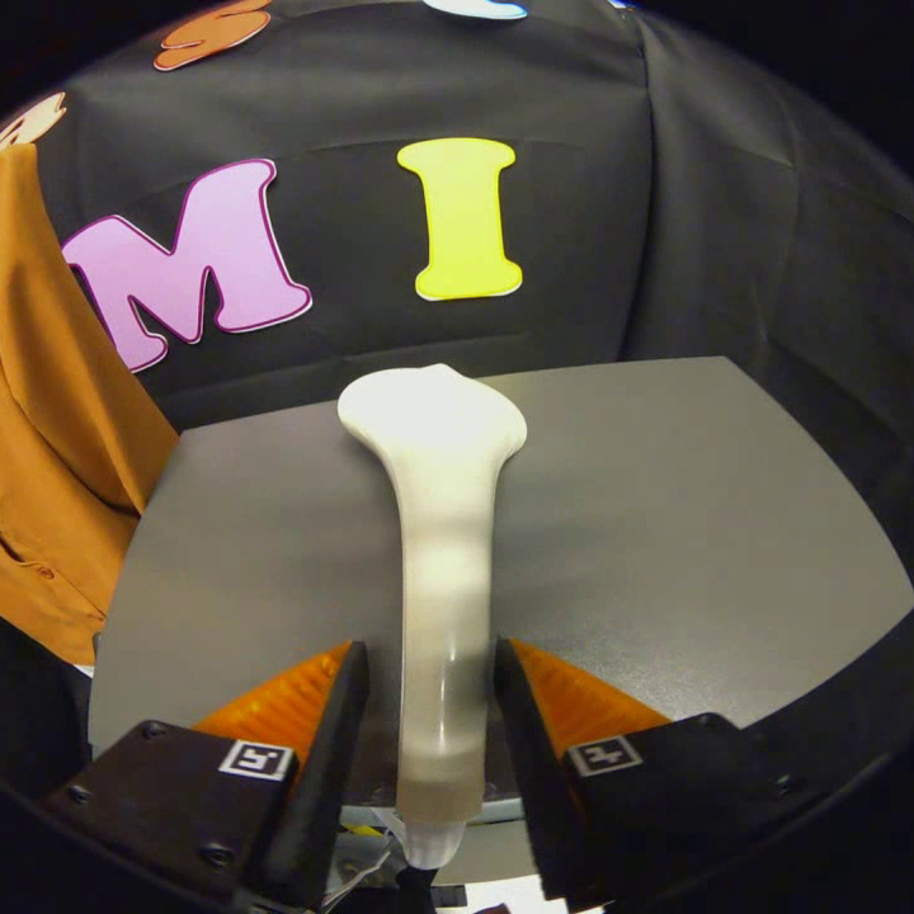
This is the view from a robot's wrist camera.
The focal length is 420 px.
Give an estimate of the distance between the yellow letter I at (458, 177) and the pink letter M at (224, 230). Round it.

0.34 m.

